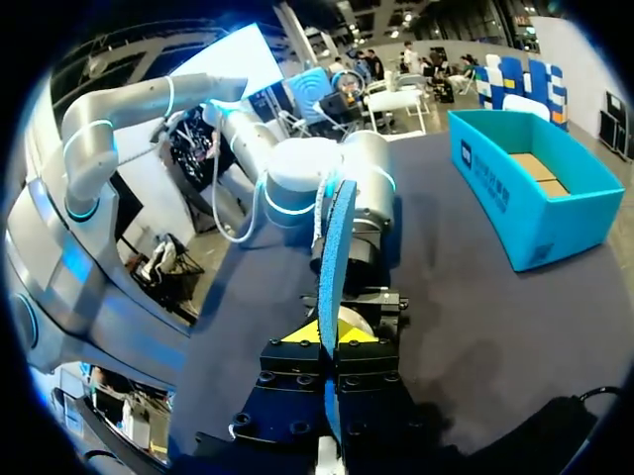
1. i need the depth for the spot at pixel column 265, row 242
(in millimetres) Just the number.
499
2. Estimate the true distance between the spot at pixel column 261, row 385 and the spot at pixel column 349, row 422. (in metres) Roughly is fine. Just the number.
0.04
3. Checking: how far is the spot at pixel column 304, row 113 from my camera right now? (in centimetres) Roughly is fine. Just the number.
272
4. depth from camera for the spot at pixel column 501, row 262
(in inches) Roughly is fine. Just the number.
10
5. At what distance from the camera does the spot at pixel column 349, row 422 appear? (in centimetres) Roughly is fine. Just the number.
5
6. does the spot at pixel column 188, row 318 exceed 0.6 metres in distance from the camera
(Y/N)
Y
